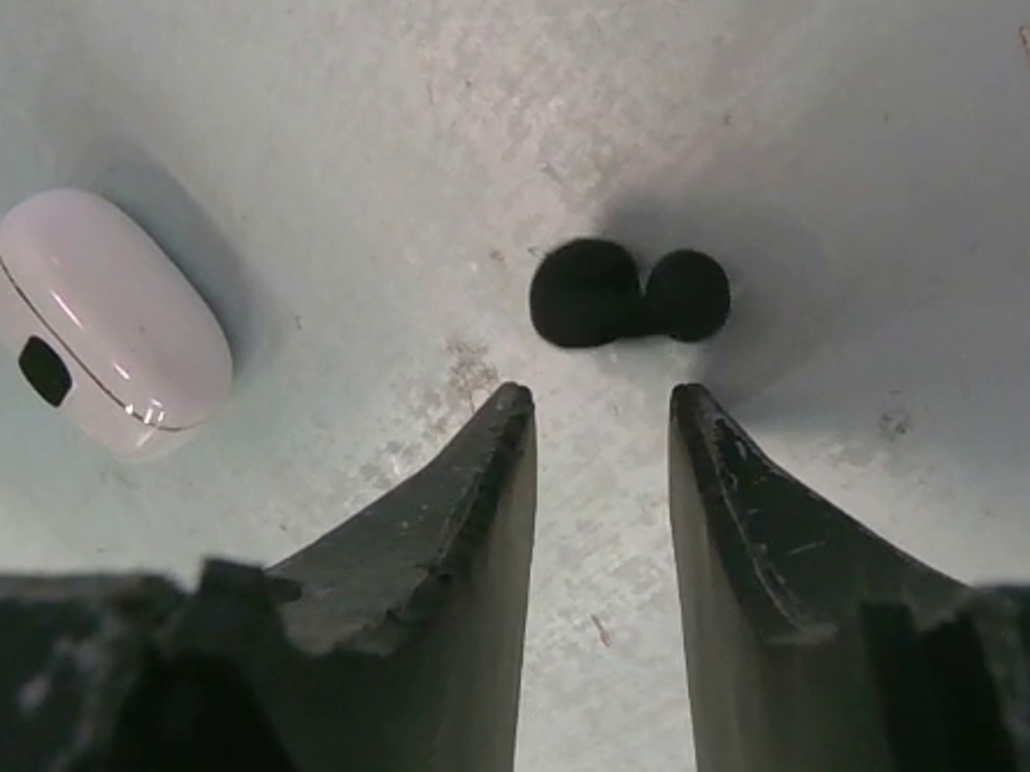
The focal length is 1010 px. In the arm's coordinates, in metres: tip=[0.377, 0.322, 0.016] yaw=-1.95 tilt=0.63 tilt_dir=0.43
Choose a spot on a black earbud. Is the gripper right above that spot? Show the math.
Black earbud: at (591, 308)
Spot straight below the gripper: (621, 376)
Gap right in the image ≈ 0.000 m
Gap up in the image ≈ 0.016 m
Image right, in the arm's axes = (cos(yaw), sin(yaw)) = (cos(-1.95), sin(-1.95)) = (-0.370, -0.929)
Image up, in the arm's axes = (-sin(yaw), cos(yaw)) = (0.929, -0.370)
Move = gap right × image right + gap up × image up = 0.000 × (-0.370, -0.929) + 0.016 × (0.929, -0.370) = (0.015, -0.006) m
New position = tip + move = (0.377, 0.322) + (0.015, -0.006) = (0.392, 0.316) m
Length of the move = √(0.015² + (-0.006)²) = 0.016 m
Lined up (within 0.02 m)? 0.016 < 0.02, so yes
